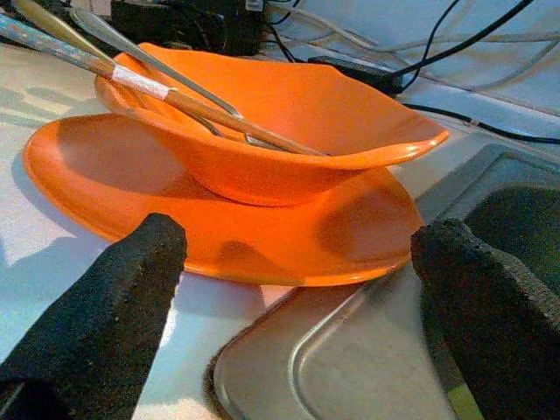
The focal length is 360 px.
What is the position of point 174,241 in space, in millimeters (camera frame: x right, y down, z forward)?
(-26, 10, 88)

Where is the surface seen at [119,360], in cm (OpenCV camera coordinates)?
(-2.8, 2.8, 6.2)

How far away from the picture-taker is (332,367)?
125 millimetres

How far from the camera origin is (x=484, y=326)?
7.2cm

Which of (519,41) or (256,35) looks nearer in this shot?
(519,41)

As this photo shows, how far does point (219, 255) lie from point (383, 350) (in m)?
0.079

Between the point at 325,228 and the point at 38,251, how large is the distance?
0.453 ft

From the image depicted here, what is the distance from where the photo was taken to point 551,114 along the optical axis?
40.3cm

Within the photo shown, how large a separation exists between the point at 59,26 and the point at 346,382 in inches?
7.94

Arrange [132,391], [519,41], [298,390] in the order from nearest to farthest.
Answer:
[132,391] < [298,390] < [519,41]

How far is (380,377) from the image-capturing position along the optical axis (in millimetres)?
125

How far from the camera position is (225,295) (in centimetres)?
14.9

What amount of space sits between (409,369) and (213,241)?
0.099m

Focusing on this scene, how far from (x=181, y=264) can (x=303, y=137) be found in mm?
187

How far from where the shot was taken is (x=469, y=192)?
0.921 ft

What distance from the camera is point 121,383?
0.064m

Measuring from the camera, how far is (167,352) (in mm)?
125

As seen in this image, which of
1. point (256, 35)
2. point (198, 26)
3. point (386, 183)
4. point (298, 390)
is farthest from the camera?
point (256, 35)

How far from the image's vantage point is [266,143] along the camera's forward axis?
21.0cm

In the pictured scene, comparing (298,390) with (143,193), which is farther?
(143,193)

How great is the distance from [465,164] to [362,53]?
265 mm

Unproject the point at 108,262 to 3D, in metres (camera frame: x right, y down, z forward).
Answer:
(-0.034, 0.012, 0.071)

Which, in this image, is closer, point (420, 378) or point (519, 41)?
point (420, 378)
